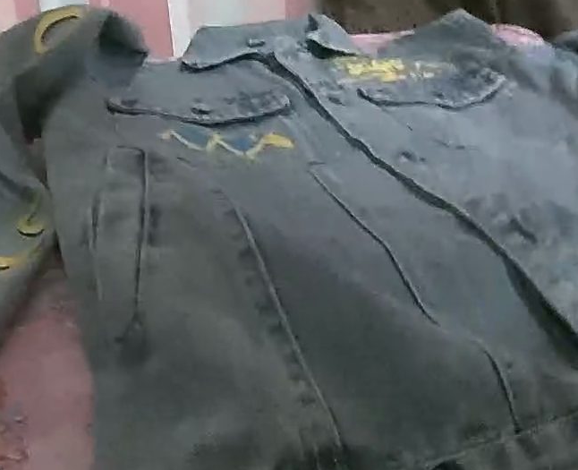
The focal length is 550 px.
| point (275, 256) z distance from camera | 21 cm |
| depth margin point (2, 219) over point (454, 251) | 4 cm |
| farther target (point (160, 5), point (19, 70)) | point (160, 5) |
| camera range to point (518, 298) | 21 cm |
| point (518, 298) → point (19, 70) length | 31 cm |
